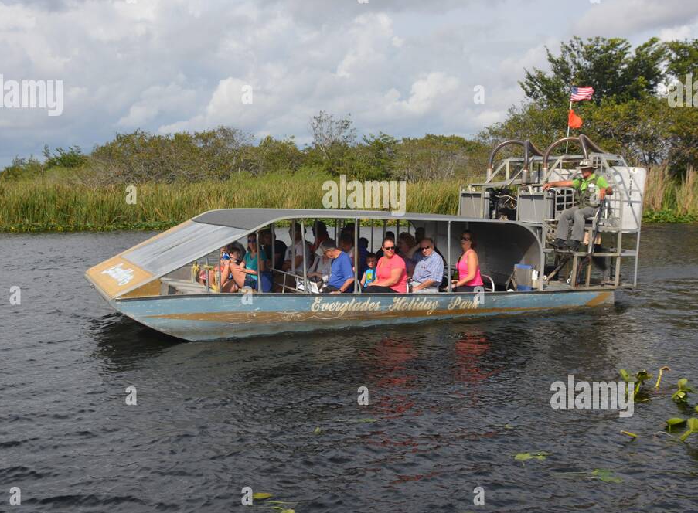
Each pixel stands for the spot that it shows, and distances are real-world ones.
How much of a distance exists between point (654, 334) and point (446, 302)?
435 cm

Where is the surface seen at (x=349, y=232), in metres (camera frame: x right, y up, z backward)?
(0.02, 0.49, -14.49)

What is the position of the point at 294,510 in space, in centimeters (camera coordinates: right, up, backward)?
(-55, -259, -722)

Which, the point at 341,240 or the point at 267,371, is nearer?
the point at 267,371

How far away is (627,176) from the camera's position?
52.3ft

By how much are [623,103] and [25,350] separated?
41892mm

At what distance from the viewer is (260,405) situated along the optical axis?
10.0 m

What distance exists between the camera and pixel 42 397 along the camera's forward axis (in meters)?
10.4

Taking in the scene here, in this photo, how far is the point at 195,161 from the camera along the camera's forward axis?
149 ft

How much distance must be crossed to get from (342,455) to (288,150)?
44.3 m

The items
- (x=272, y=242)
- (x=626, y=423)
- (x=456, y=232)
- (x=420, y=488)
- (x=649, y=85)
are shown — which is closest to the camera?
(x=420, y=488)

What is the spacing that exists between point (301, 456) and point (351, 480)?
0.84m

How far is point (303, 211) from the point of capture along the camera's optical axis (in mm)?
12828

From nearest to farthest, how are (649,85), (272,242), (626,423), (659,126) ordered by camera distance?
(626,423), (272,242), (659,126), (649,85)

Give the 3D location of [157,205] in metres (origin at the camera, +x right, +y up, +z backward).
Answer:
(-9.66, 2.56, -35.27)

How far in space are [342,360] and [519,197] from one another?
6959 mm

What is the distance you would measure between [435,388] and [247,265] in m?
4.88

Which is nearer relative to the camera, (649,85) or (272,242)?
(272,242)

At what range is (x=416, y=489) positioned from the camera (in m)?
7.64

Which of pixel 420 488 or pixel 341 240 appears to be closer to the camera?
pixel 420 488

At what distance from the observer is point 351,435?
29.6ft

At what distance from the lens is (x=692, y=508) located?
283 inches

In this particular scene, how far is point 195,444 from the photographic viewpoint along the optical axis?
8741 mm
